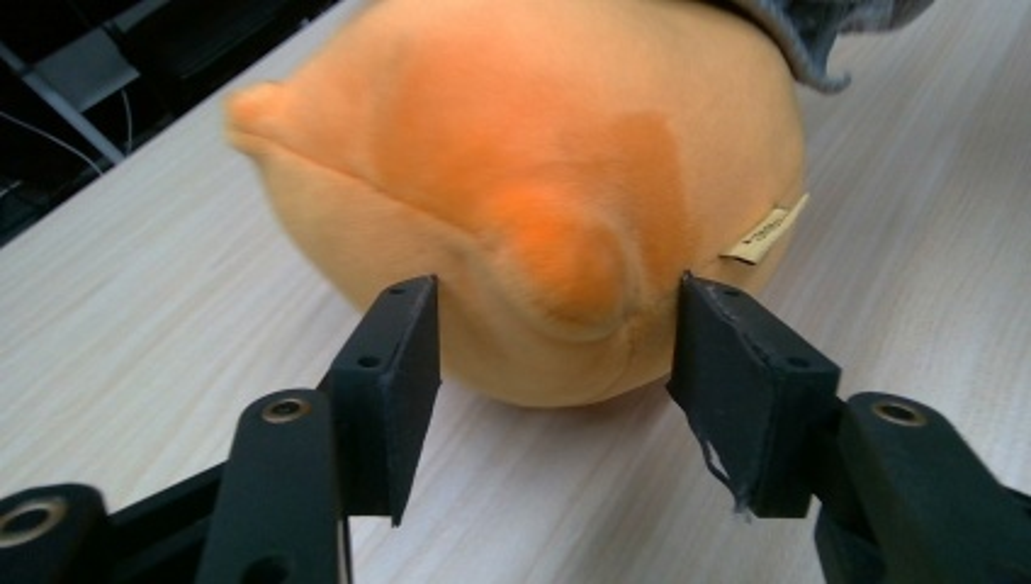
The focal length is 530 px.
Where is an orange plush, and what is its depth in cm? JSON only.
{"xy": [536, 149], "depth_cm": 11.2}
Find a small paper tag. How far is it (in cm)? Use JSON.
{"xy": [750, 249], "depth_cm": 11.0}
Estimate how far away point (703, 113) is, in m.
0.12
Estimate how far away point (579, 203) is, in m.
0.11
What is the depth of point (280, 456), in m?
0.06
